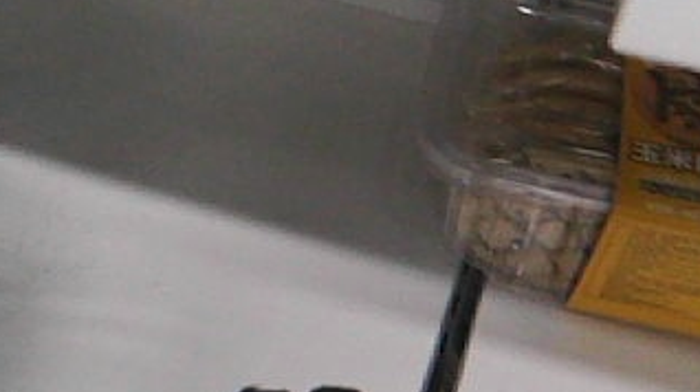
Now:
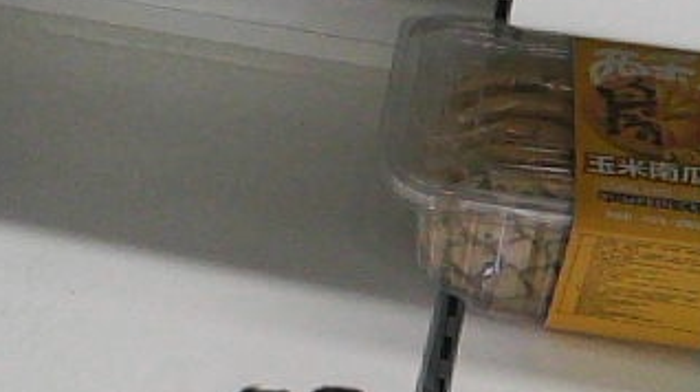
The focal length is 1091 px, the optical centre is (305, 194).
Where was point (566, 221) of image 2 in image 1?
[604, 208]
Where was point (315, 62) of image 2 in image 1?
[352, 9]
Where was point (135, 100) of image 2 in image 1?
[166, 33]
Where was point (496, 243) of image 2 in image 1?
[527, 221]
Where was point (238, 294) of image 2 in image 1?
[261, 246]
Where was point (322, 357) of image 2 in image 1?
[340, 320]
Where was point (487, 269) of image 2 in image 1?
[515, 245]
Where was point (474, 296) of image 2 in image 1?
[497, 269]
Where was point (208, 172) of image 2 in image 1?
[236, 116]
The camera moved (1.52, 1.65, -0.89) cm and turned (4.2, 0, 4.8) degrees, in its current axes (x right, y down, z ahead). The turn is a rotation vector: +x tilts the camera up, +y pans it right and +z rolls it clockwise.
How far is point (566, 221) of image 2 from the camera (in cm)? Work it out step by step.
Same point in image 1: (604, 208)
Lens distortion: small
With the camera's turn undone = (604, 208) rotated by (-4.2, 0, -4.8) degrees = (608, 263)
Shift in x = 608 - 566 = 42 px
Pixels from centre = 608 - 305 = 303 px
Depth = (focal length × move right - pixels from centre × move ahead) / shift = (1091 × 1.52 - 303 × (-0.89)) / 42 = (1658.32 - (-269.67)) / 42 = 1927.99 / 42 = 45.9 cm
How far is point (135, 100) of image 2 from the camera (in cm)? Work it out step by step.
Same point in image 1: (166, 33)
Lens distortion: small
With the camera's turn undone = (166, 33) rotated by (-4.2, 0, -4.8) degrees = (158, 126)
Shift in y = 126 - 100 = 26 px
Pixels from centre = 126 - 194 = -68 px
Depth = (focal length × move down - pixels from centre × move ahead) / shift = (1091 × 1.65 - (-68) × (-0.89)) / 26 = (1800.15 - 60.52) / 26 = 1739.63 / 26 = 66.9 cm
